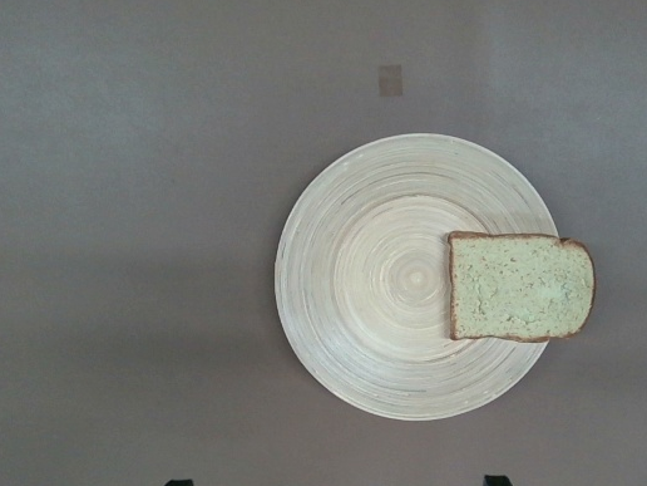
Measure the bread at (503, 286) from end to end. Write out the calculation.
Actual size ≈ 13.8 cm
Edges: (451, 285), (593, 290)
Size in the image = √((593 − 451)² + (290 − 285)²) = 142 px
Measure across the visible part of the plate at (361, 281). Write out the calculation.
Actual size ≈ 30.1 cm
Edges: (398, 418), (427, 135)
Size in the image = √((427 − 398)² + (418 − 135)²) = 284 px
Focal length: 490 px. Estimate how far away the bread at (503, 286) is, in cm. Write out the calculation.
Distance from the camera = focal length × actual size / size in the image = 490 × 13.8 / 142 = 47.6 cm
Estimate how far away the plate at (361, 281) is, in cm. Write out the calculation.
Distance from the camera = focal length × actual size / size in the image = 490 × 30.1 / 284 = 51.9 cm
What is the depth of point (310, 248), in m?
0.51
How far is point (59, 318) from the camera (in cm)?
55.6
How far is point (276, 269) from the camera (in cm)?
50.2
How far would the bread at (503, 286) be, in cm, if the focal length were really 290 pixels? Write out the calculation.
Distance from the camera = focal length × actual size / size in the image = 290 × 13.8 / 142 = 28.2 cm
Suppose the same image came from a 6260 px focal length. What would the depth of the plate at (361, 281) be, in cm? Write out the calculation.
Distance from the camera = focal length × actual size / size in the image = 6260 × 30.1 / 284 = 663.5 cm
